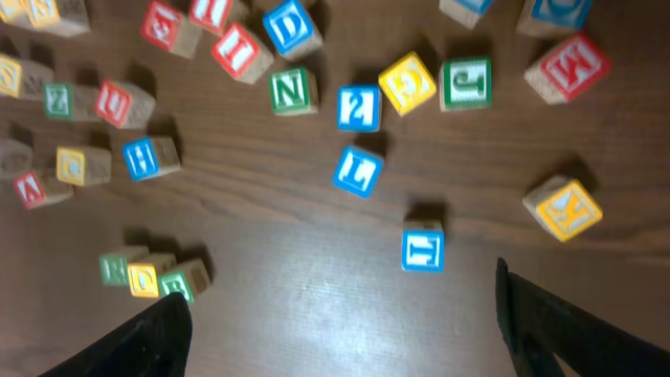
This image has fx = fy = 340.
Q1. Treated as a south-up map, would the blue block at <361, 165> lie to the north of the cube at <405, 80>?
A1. yes

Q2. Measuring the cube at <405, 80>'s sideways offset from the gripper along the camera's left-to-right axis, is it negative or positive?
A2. positive

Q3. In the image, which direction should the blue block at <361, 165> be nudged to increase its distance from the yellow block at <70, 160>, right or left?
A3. right

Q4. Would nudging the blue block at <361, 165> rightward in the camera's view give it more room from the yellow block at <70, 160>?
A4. yes

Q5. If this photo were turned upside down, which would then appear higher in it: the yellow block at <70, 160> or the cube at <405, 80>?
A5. the yellow block

